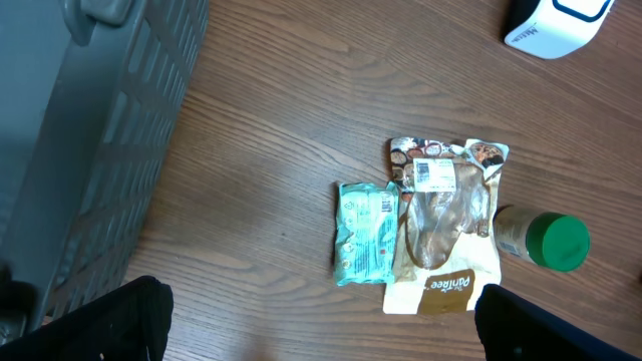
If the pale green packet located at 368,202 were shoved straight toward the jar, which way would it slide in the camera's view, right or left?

right

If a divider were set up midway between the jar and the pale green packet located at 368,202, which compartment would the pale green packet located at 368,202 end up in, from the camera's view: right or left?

left

